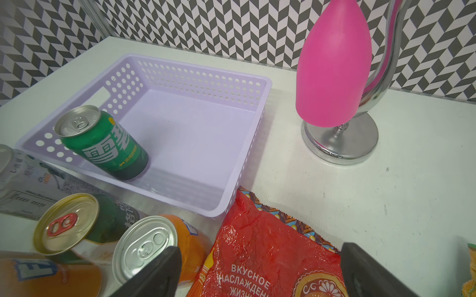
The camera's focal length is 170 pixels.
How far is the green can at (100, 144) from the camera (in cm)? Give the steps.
Actual size ≈ 6.4 cm
Opposite edges: (90, 161), (115, 122)
Size in the image = √((115 − 90)² + (161 − 122)²) = 46 px
Depth = focal length × actual size / size in the image = 170 × 6.4 / 46 = 23.7 cm
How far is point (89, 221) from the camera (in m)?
0.158
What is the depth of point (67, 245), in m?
0.149
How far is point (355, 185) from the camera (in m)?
0.291
